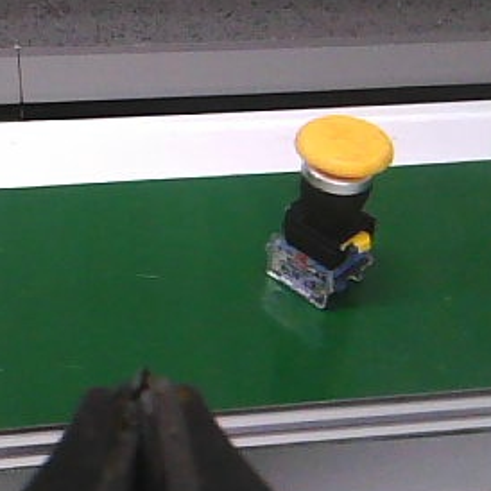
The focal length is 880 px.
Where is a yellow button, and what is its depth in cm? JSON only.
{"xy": [344, 147], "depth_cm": 34.1}
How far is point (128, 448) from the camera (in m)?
0.10
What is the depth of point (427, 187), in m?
0.44
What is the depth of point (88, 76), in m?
0.59
